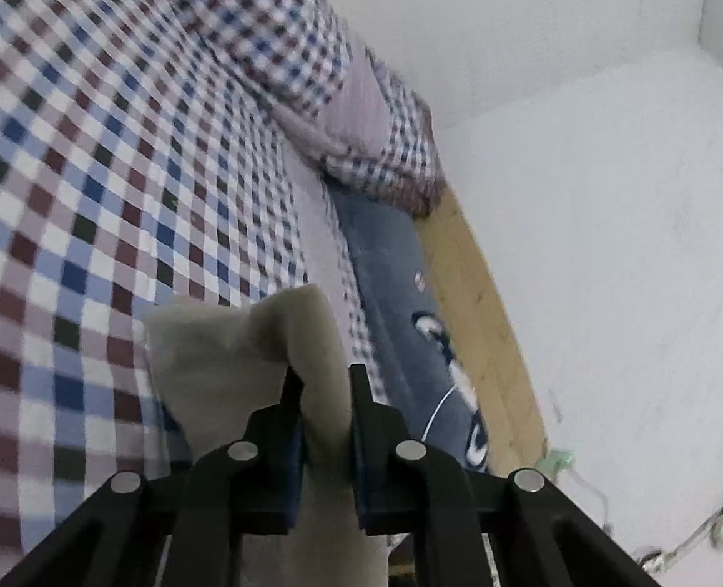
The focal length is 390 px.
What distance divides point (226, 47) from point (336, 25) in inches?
13.43

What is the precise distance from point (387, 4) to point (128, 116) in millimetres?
1079

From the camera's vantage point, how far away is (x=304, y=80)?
0.736m

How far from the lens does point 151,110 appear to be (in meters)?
0.395

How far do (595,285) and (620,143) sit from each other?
683 millimetres

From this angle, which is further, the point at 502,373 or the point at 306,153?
the point at 502,373

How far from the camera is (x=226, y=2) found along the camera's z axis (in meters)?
0.527

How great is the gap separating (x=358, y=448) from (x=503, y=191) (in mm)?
1520

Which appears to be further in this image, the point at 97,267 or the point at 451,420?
the point at 451,420

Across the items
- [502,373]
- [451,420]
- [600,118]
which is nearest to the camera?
[451,420]

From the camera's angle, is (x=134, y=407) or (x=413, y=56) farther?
(x=413, y=56)

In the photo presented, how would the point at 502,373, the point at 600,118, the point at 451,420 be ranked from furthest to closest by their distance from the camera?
the point at 600,118 > the point at 502,373 > the point at 451,420

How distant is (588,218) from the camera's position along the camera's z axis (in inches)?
50.16

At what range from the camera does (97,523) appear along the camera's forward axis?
51 millimetres

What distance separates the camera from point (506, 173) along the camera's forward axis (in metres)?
1.446

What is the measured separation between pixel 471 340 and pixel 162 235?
1.070 m

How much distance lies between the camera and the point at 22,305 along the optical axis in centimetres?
18.0

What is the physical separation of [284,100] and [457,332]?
2.916ft

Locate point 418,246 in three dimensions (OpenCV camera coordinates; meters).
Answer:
(0.195, -0.157, 1.300)

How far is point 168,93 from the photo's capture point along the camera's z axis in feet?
1.432

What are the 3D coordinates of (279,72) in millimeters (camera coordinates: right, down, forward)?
(-161, -457, 692)

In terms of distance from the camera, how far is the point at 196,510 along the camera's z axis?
0.059 meters

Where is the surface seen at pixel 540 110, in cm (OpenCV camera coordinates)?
(83.5, -81.0, 147.6)
